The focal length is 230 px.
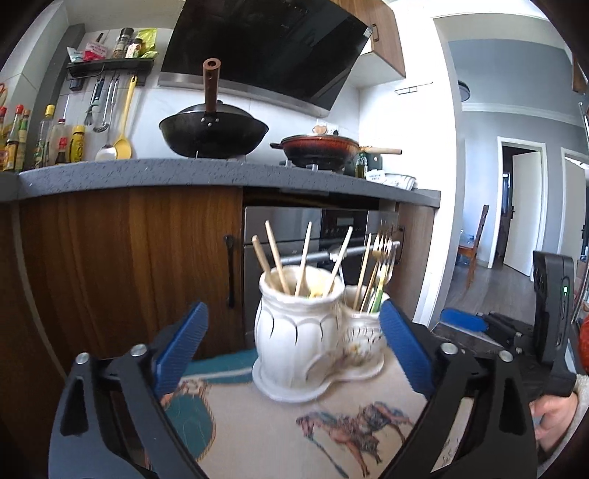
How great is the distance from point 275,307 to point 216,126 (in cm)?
51.1

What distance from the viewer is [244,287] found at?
46.7 cm

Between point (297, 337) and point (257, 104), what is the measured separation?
3.507 ft

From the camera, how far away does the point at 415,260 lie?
3.150ft

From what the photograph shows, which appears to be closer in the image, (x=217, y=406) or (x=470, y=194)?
(x=217, y=406)

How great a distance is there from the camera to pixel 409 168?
1106mm

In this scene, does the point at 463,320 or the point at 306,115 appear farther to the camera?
the point at 306,115

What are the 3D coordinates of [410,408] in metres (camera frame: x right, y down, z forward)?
(0.150, 0.210, 0.198)

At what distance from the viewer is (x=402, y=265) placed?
2.879 feet

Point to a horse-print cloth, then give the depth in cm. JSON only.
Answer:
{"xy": [295, 424], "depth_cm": 19.2}

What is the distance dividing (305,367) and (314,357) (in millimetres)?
15

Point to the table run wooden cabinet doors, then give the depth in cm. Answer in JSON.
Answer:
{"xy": [129, 258], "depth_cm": 31.7}

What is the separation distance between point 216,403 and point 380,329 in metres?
0.211

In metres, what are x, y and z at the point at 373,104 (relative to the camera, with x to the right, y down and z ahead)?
(0.536, -0.898, 1.223)

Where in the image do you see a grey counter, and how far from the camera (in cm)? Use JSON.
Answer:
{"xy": [184, 173], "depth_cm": 32.4}

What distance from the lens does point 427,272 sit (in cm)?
107.7

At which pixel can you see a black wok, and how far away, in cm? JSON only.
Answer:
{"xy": [214, 133], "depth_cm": 53.1}

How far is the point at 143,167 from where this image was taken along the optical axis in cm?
28.2

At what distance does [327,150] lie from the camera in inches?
30.51

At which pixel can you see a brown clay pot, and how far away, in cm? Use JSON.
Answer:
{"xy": [320, 147], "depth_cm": 76.9}

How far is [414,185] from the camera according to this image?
1088 millimetres

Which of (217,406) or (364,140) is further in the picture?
(364,140)
